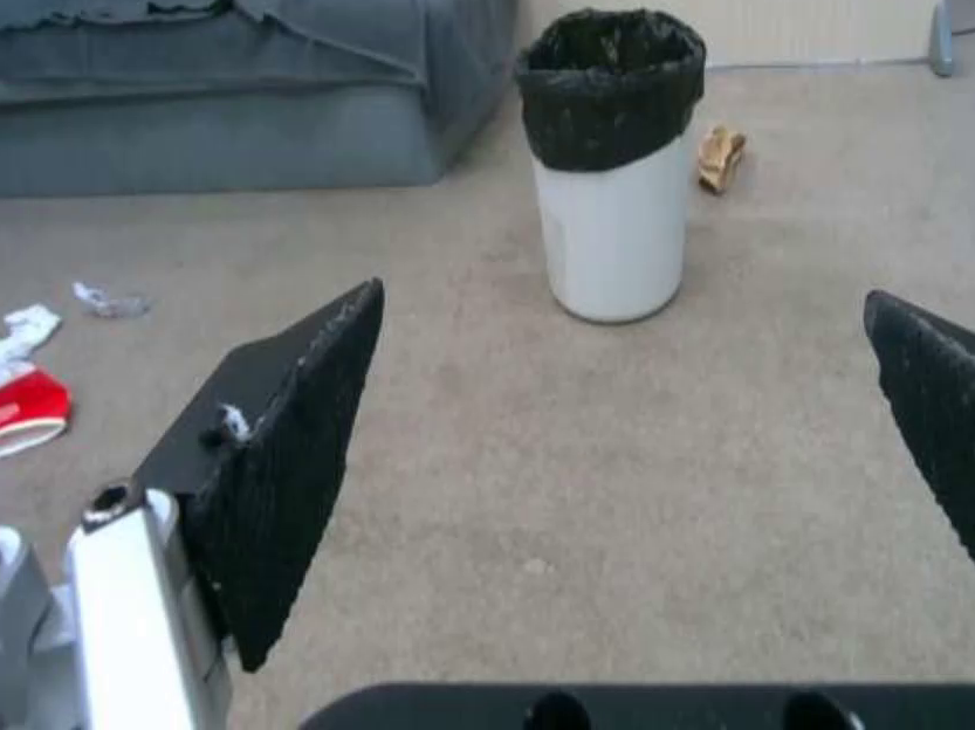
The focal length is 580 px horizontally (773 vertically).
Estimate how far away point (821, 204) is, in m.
1.001
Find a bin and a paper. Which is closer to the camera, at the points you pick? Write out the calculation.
Bin: at (612, 160), depth ≈ 69.5 cm
Paper: at (721, 157), depth ≈ 107.3 cm
Compare the depths: 69.5 < 107.3
Answer: bin
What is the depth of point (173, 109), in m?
1.243
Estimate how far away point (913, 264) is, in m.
0.835
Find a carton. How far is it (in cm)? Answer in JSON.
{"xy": [29, 408], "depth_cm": 73.5}
